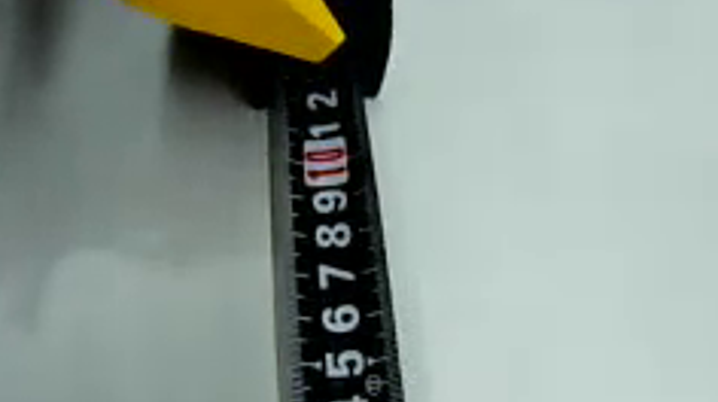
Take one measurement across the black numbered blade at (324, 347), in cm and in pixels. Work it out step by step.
Physical size ~ 2.2 cm
Endpoints: (285, 352), (394, 339)
Size in pixels = sqrt((394 - 285)**2 + (352 - 339)**2) = 110 px
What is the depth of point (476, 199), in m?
0.16
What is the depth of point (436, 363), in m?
0.14
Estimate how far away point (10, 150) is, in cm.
17.7
